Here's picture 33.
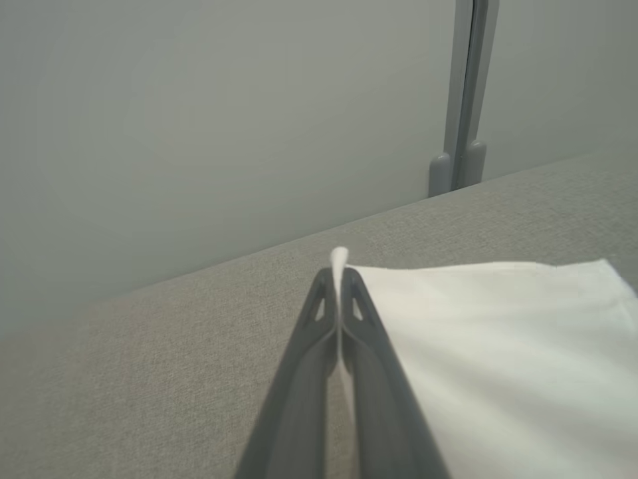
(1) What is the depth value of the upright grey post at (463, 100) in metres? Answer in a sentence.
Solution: Its depth is about 0.518 m.
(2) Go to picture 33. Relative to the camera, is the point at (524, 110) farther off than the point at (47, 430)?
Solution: Yep
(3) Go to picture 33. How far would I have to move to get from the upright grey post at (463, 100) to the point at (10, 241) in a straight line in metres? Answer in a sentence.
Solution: The distance is about 0.692 m.
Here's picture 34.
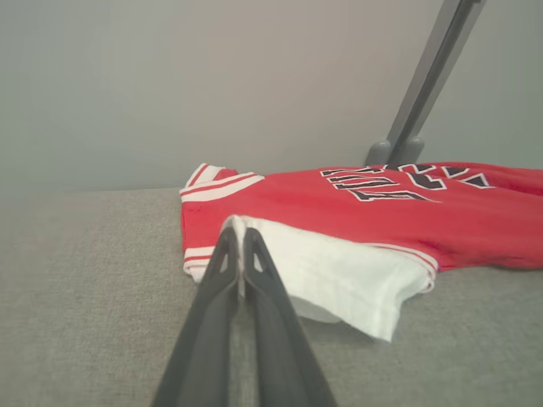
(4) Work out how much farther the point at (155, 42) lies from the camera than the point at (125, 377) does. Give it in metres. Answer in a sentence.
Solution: I'd say 0.223 m.
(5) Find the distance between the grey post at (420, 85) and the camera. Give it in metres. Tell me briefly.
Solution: Somewhere near 0.496 m.
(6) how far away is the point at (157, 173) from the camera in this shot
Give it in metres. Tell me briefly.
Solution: 0.494 m from the camera.
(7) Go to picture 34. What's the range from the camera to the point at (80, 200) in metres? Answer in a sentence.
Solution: It's roughly 0.246 m from the lens.
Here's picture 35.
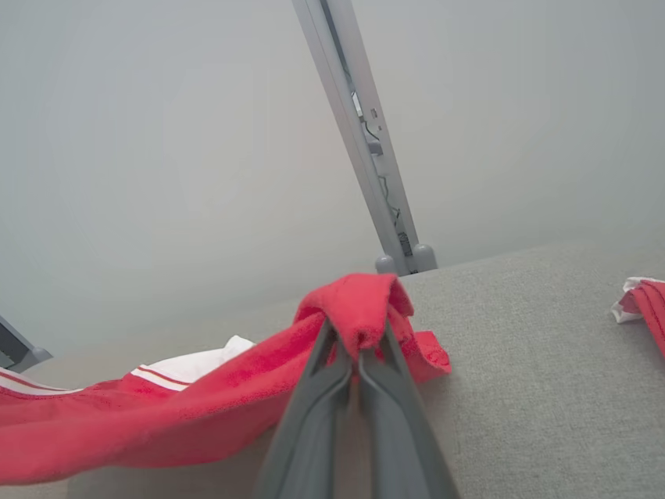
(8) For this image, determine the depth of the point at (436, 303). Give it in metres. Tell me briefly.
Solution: 0.387 m.
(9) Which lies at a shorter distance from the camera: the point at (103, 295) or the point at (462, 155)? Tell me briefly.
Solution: Looks like the point at (462, 155).
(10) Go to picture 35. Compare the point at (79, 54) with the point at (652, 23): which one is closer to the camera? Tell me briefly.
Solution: Looks like the point at (652, 23).
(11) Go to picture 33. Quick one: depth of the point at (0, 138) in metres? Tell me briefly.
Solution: Roughly 0.382 m.
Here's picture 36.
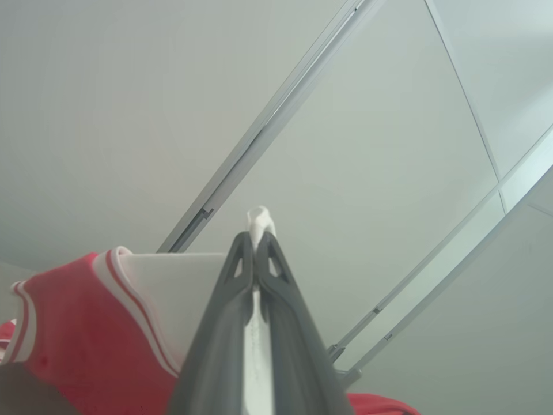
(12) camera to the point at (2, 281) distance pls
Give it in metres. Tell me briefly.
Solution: Looks like 0.319 m.
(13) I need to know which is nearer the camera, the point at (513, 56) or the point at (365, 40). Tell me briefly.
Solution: Closer: the point at (365, 40)
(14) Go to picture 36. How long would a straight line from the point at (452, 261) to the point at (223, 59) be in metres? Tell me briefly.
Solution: 1.249 m or so.
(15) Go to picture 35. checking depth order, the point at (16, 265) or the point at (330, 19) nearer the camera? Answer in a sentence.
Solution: That would be the point at (330, 19).
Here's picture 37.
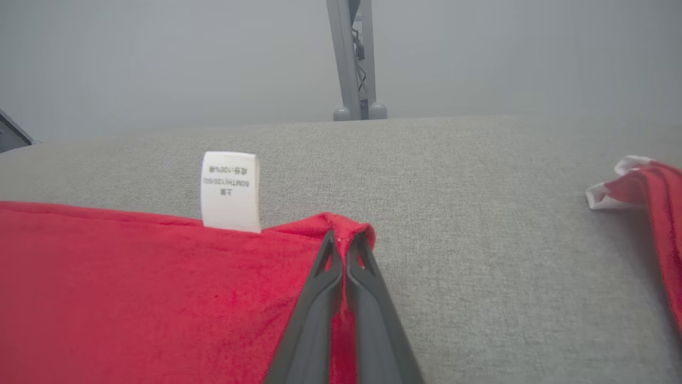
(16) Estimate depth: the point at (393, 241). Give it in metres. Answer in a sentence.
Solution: It's about 0.164 m away.
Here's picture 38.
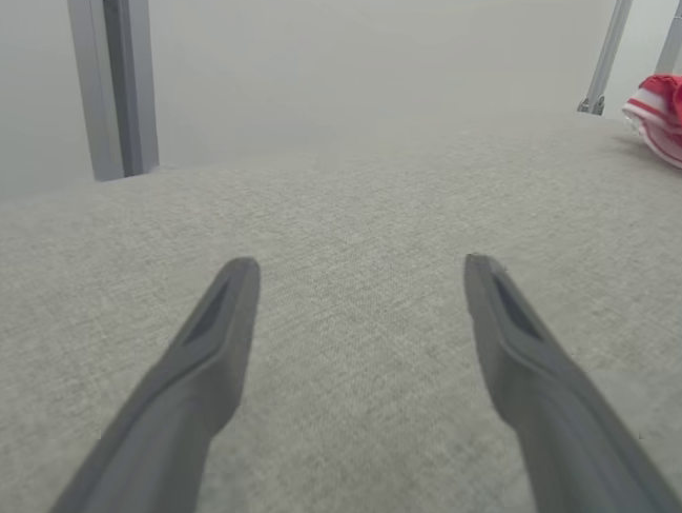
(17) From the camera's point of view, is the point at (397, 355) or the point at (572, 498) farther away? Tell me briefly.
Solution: The point at (397, 355).
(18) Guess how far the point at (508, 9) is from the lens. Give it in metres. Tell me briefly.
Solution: Maybe 0.747 m.
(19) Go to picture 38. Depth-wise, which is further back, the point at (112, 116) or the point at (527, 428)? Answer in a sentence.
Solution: The point at (112, 116) is more distant.
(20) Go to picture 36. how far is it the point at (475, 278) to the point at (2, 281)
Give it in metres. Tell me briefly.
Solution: Roughly 1.486 m in a straight line.
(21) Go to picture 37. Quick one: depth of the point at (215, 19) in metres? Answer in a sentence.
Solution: It's roughly 0.464 m from the lens.
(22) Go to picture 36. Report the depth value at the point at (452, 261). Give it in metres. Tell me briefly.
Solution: 1.274 m, roughly.
